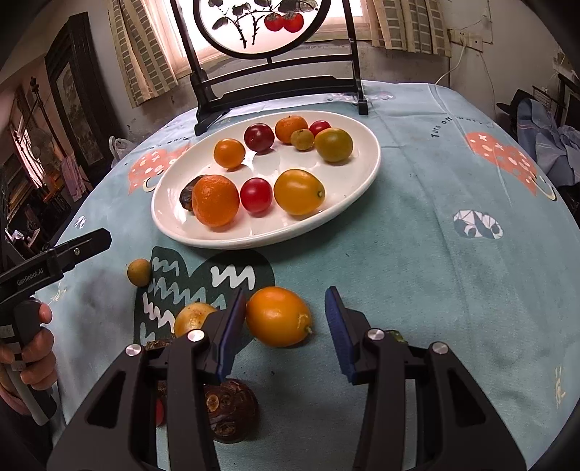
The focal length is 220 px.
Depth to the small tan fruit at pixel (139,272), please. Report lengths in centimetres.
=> Close to 17.5cm.
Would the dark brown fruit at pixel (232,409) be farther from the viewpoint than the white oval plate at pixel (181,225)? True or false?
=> false
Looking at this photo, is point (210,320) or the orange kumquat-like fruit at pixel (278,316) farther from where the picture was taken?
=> The orange kumquat-like fruit at pixel (278,316), it's more distant.
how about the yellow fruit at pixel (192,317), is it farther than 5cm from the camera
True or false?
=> true
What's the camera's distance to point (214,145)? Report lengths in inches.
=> 11.9in, roughly.
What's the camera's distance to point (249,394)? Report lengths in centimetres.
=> Close to 9.9cm.
